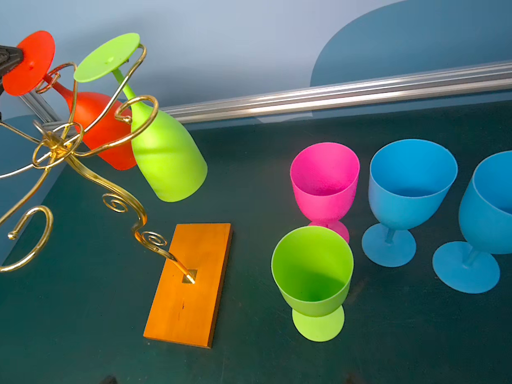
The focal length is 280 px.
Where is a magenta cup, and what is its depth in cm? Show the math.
Location: (326, 167)
Endpoints: (293, 185), (354, 194)
Size in pixels = √((354 − 293)² + (194 − 185)²) = 62 px
True size ≈ 8.1 cm
Depth = focal length × true size / size in pixels = 280 × 8.1 / 62 = 36.6 cm
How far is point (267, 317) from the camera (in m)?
0.44
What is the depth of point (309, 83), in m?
0.59
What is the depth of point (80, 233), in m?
0.69
